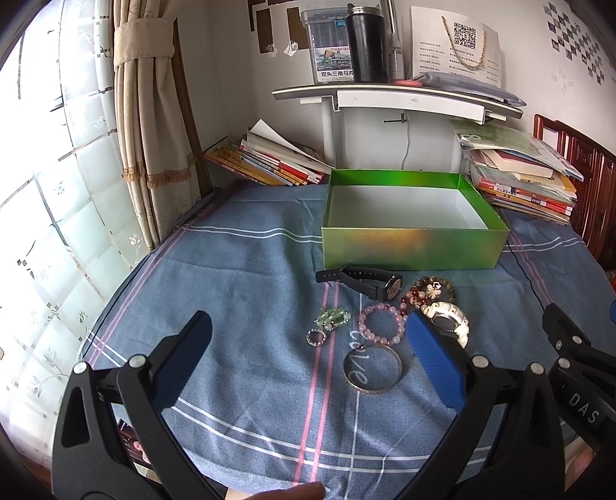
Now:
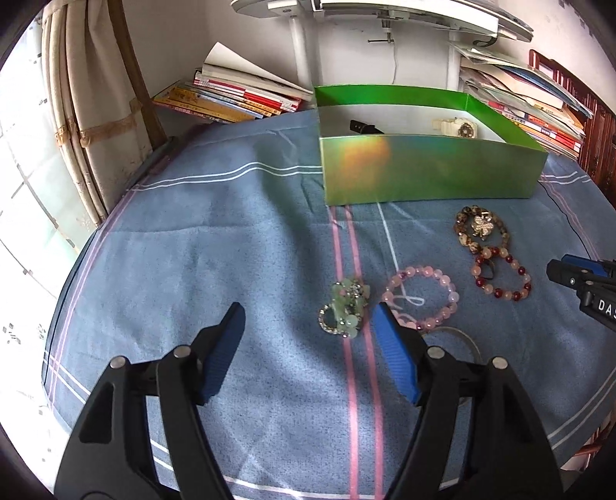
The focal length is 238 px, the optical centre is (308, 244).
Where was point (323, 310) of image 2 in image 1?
[310, 332]
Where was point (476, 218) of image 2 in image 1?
[428, 286]
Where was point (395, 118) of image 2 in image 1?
[395, 198]
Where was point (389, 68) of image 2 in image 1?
[403, 143]
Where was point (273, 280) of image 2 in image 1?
[282, 312]
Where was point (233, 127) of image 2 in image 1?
[267, 190]
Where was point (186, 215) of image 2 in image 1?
[228, 260]
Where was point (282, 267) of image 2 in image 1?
[288, 305]
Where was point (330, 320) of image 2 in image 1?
[313, 338]
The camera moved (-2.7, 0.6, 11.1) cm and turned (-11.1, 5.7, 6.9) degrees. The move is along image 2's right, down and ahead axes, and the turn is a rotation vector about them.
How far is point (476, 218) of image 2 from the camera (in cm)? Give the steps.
In image 1: (428, 286)
Lens distortion: too large to triangulate
Estimated depth ≈ 17.5 cm
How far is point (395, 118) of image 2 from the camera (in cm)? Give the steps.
In image 1: (395, 198)
Lens distortion: too large to triangulate
Estimated depth ≈ 32.4 cm
